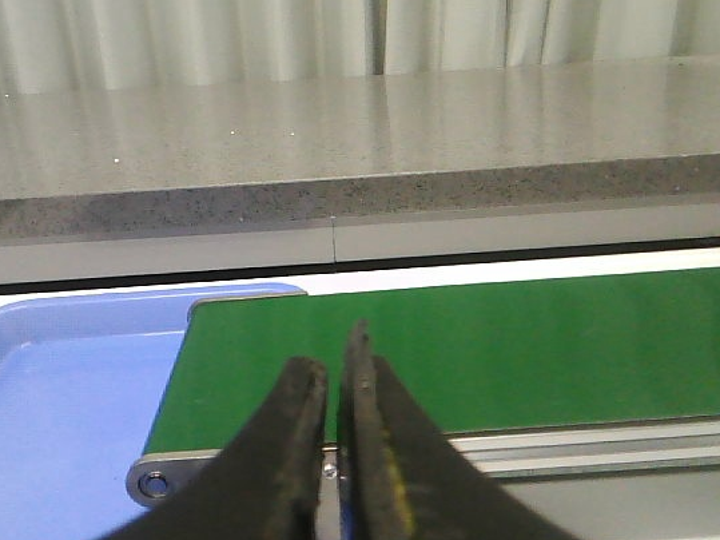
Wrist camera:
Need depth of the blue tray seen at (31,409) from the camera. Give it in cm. ~44.3 centimeters
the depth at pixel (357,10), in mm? ~1098 millimeters
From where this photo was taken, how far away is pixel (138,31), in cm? ~109.7 centimeters
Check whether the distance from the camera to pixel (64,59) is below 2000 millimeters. yes
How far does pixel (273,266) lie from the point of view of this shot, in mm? ~635 millimeters
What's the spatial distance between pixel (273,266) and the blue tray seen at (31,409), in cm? ~25.5 centimeters
